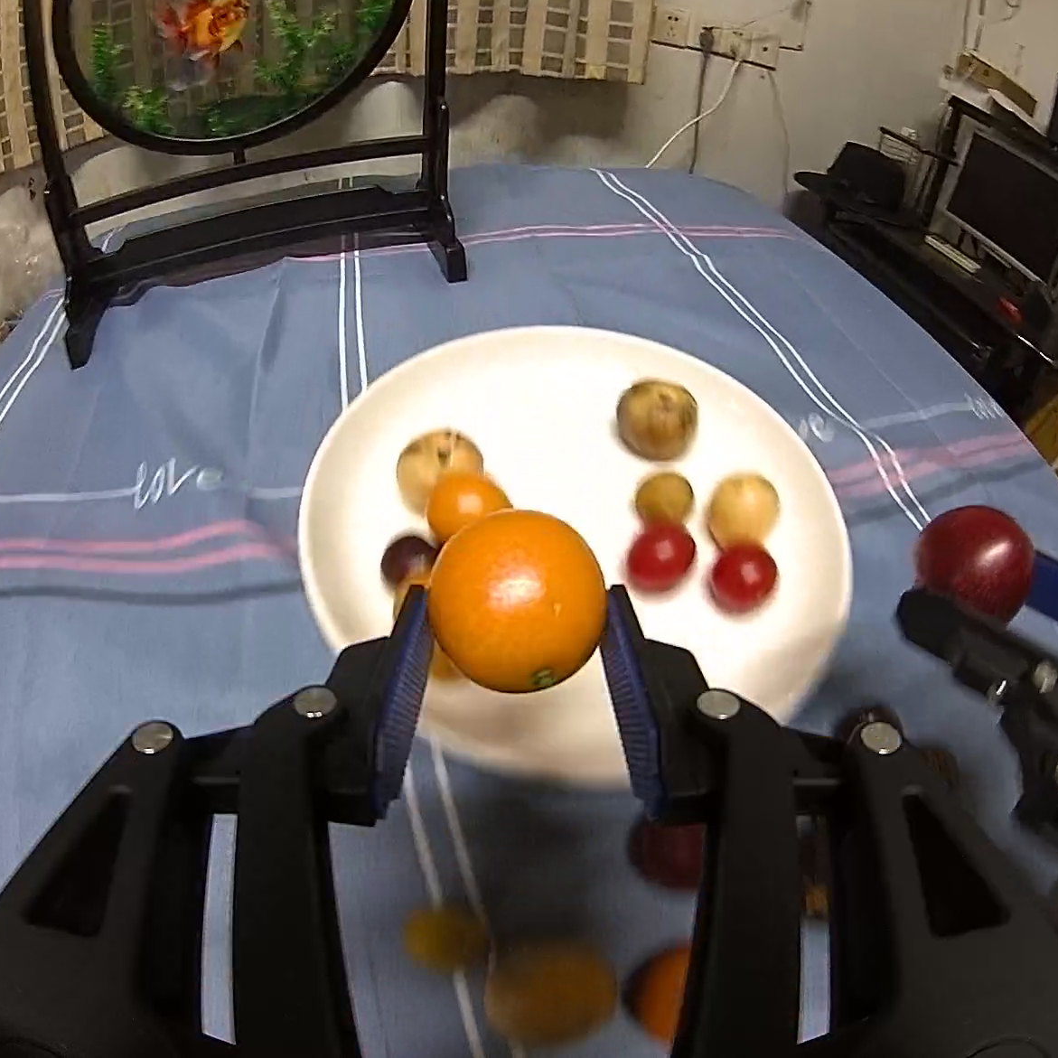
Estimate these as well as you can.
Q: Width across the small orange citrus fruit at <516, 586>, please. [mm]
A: 35
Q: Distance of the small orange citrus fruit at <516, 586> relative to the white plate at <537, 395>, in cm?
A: 22.7
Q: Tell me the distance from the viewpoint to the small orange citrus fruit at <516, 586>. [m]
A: 0.101
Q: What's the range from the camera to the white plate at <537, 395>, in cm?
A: 32.0
